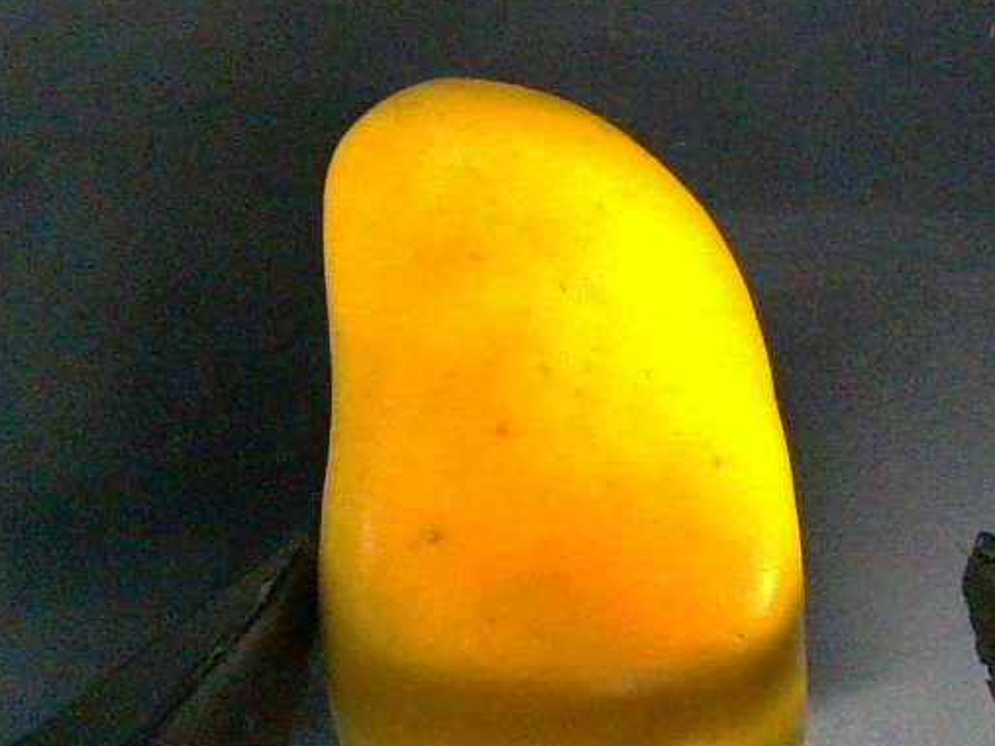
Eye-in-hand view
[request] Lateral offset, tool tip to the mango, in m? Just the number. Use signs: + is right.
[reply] -0.008
